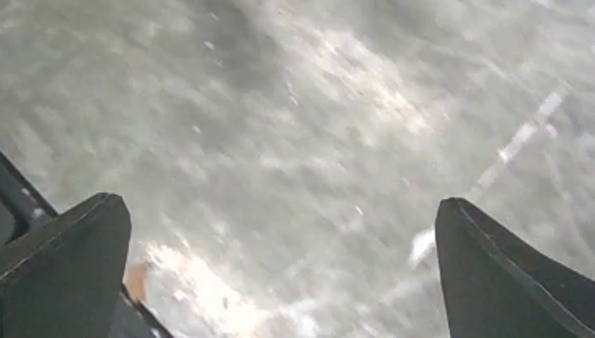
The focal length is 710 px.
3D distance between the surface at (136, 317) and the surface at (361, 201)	12.4 cm
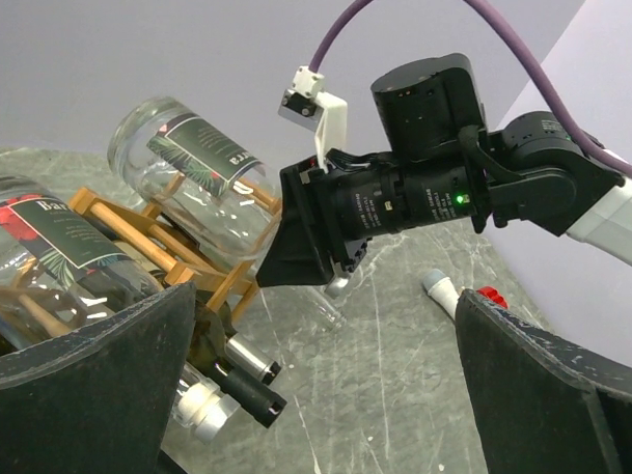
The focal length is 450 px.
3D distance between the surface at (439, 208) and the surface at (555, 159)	8.7 cm
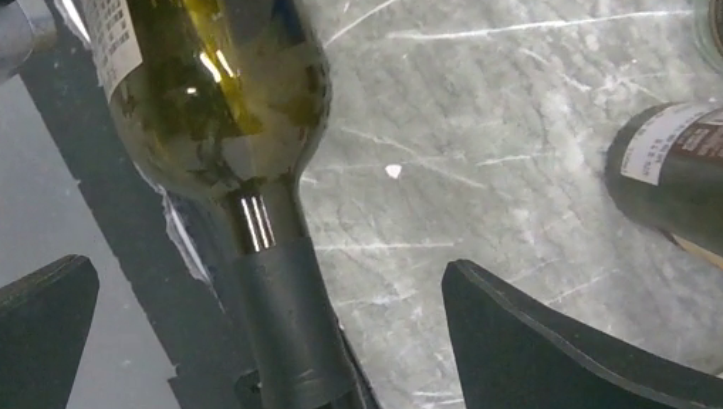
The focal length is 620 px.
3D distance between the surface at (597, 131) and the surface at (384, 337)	17.9 cm
